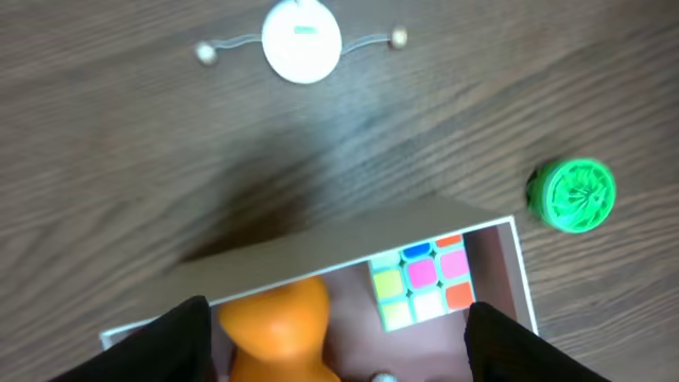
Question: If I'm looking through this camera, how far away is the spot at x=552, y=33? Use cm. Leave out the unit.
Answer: 24.7

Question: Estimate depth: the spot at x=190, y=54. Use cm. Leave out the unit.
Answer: 22.6

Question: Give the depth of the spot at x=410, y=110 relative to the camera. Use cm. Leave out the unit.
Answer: 24.3

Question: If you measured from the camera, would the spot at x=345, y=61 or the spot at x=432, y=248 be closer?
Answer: spot at x=432, y=248

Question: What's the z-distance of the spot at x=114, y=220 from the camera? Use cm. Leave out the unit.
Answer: 23.2

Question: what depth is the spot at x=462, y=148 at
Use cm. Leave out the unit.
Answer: 24.9

